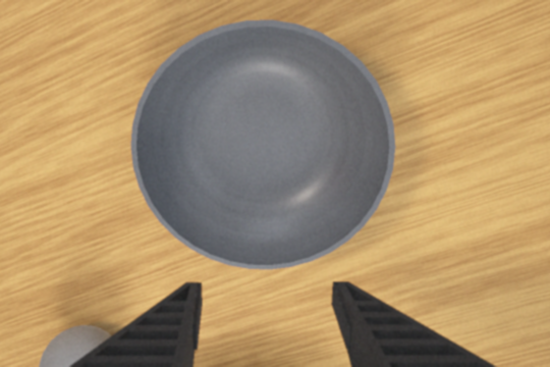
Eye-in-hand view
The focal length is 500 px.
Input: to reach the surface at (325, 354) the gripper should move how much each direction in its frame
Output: 5.5 centimetres to the right, 14.3 centimetres down, 15.0 centimetres forward
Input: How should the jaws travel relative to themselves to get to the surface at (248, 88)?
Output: 0.4 centimetres to the left, 4.9 centimetres up, 13.8 centimetres forward
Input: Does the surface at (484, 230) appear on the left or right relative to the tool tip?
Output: right
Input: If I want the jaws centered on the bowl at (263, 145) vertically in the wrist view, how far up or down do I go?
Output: 1.5 centimetres up
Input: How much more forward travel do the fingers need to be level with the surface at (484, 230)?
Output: approximately 13.7 centimetres
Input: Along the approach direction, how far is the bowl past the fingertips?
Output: approximately 14.0 centimetres
